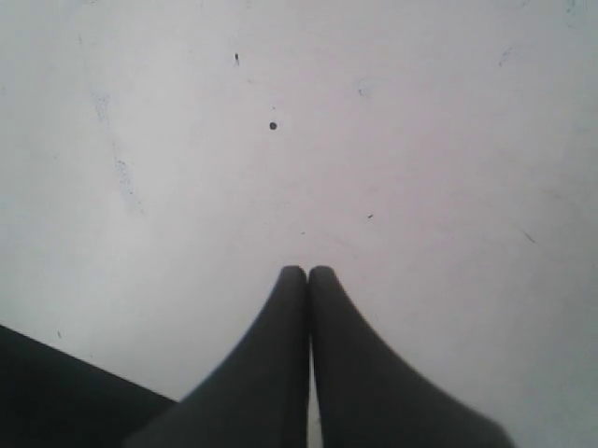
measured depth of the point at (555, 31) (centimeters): 24
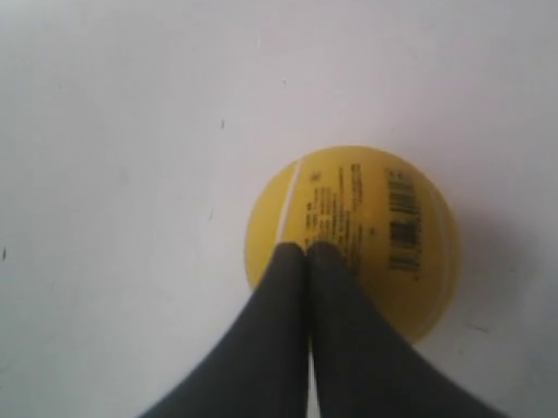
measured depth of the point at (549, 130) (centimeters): 15
